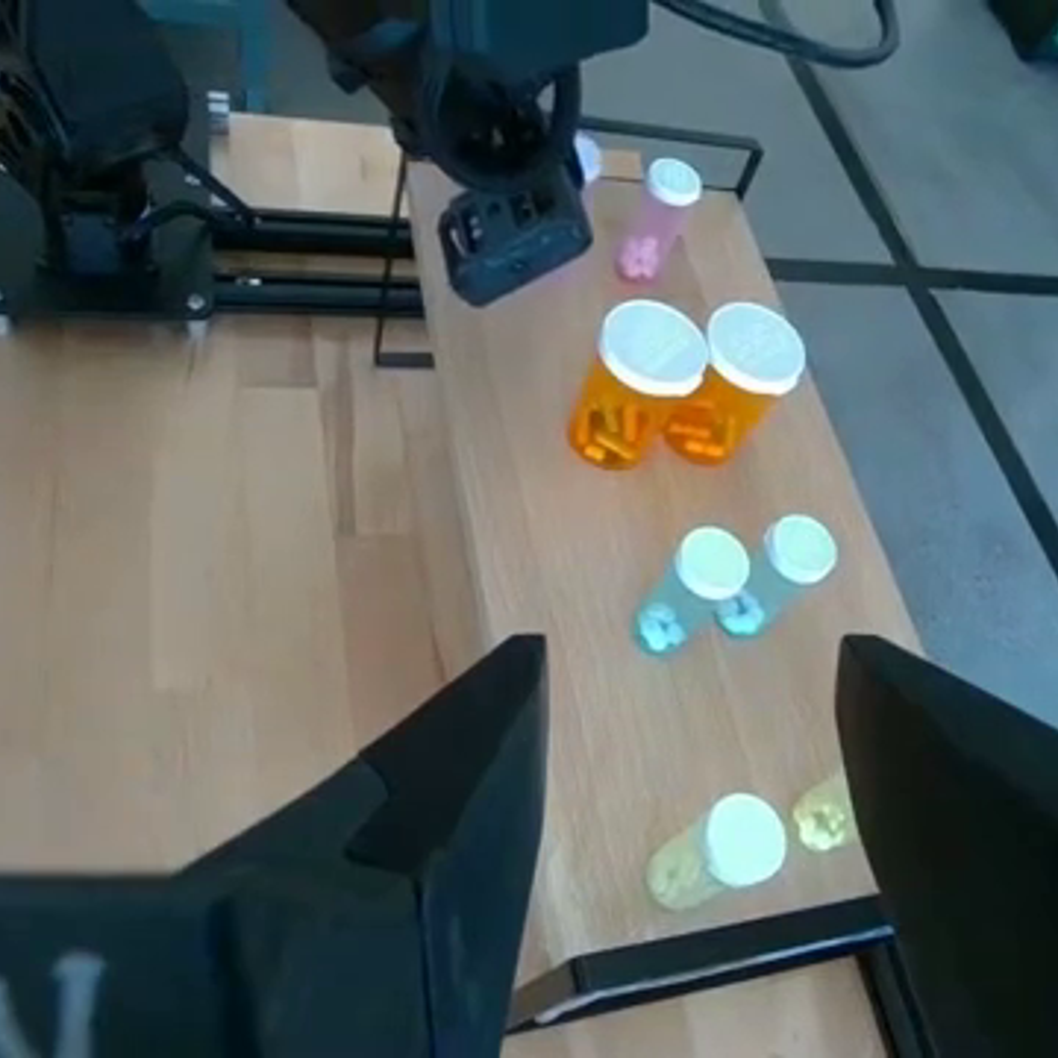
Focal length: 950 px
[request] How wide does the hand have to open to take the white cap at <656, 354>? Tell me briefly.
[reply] 0.045 m
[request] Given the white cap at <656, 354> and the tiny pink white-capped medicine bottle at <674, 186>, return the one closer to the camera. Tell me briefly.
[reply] Should be the white cap.
